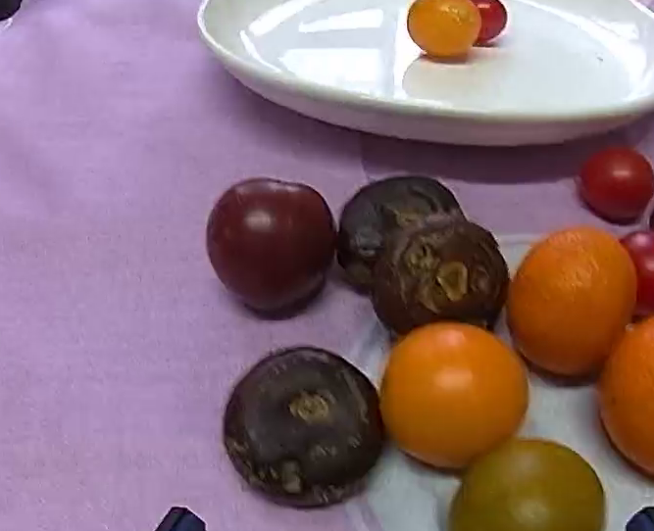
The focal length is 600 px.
Input: how far is the plate located at (629, 75) from the olive-green fruit located at (526, 516) in real life
[cm]
Output: 26.7 centimeters
Input: From the camera, how far is the olive-green fruit located at (526, 516) (cm)?
Output: 11.3 centimeters
Input: Looking from the camera, how much further away is the orange fruit located at (443, 23) than the spot at pixel (240, 453) (cm)?
Output: 12.9 centimeters
Input: Does the gap between the lens and the spot at pixel (4, 340) exceed 10 centimeters?
Output: Yes
Input: Can you tell me whether the spot at pixel (504, 311) or the plate located at (629, 75) is closer to the camera?
Output: The spot at pixel (504, 311)
Input: Given the spot at pixel (631, 189) and the spot at pixel (126, 505), return the one closer to the camera.
Output: The spot at pixel (126, 505)
Input: Could you estimate how far the spot at pixel (21, 369) is from the camera (cm)?
Output: 18.5 centimeters
